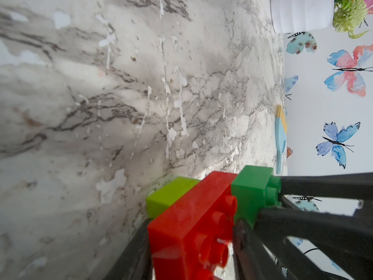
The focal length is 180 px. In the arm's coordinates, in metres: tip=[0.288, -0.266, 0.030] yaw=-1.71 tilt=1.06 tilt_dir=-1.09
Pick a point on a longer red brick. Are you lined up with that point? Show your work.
Longer red brick: pixel (192, 218)
Spot straight below the gripper: (164, 216)
Gap right in the picture: about -0.020 m, ignoring height (the point only appears right of the landing spot because of the viewpoint)
Gap up in the picture: about 0.013 m
Picture right, in the arm's axes = (cos(yaw), sin(yaw)) = (cos(-1.71), sin(-1.71)) = (-0.139, -0.990)
Picture up, in the arm's axes = (-sin(yaw), cos(yaw)) = (0.990, -0.139)
Move = gap right * picture right + gap up * picture up = -0.020 * (-0.139, -0.990) + 0.013 * (0.990, -0.139) = (0.016, 0.018) m
Goal = tip + move = (0.288, -0.266) + (0.016, 0.018) = (0.304, -0.248) m
Length of the move = sqrt(0.016^2 + 0.018^2) = 0.024 m
Lined up (within 0.02 m)? 0.024 >= 0.02, so no
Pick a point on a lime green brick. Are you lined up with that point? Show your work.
Lime green brick: pixel (168, 197)
Spot straight below the gripper: (164, 216)
Gap right in the picture: about -0.012 m, ignoring height (the point only appears right of the landing spot because of the viewpoint)
Gap up in the picture: about 0.016 m
Picture right, in the arm's axes = (cos(yaw), sin(yaw)) = (cos(-1.71), sin(-1.71)) = (-0.139, -0.990)
Picture up, in the arm's axes = (-sin(yaw), cos(yaw)) = (0.990, -0.139)
Move = gap right * picture right + gap up * picture up = -0.012 * (-0.139, -0.990) + 0.016 * (0.990, -0.139) = (0.018, 0.010) m
Goal = tip + move = (0.288, -0.266) + (0.018, 0.010) = (0.306, -0.256) m
Length of the move = sqrt(0.018^2 + 0.010^2) = 0.021 m
Lined up (within 0.02 m)? 0.021 >= 0.02, so no
